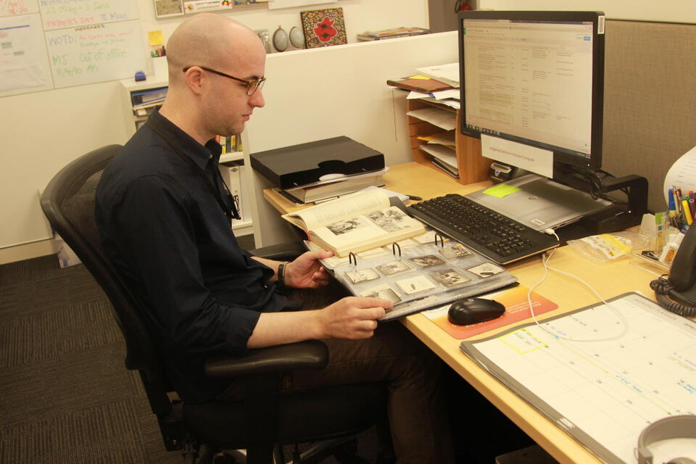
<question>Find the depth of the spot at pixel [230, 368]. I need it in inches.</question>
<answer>It's about 68.6 in away.</answer>
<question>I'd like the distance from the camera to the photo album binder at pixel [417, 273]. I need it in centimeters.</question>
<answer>I'd say 184.9 cm.</answer>
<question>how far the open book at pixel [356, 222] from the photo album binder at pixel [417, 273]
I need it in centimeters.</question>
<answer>About 27.8 cm apart.</answer>
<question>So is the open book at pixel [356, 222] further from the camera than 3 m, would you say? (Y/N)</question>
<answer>N</answer>
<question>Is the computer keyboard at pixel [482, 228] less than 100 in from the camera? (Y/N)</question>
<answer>Y</answer>
